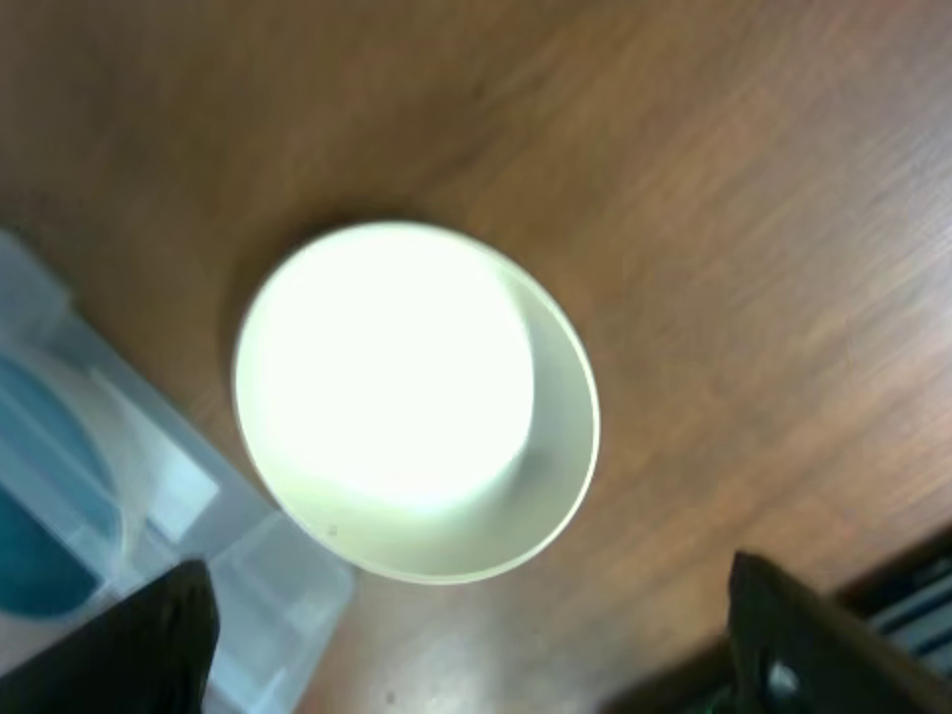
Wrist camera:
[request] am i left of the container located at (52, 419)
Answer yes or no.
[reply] No
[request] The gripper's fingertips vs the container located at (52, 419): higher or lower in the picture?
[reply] Lower
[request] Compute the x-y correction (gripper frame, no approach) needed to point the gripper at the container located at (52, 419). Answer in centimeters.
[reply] 24.3 centimeters left; 12.1 centimeters down
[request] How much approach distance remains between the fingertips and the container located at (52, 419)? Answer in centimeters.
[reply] About 25.6 centimeters
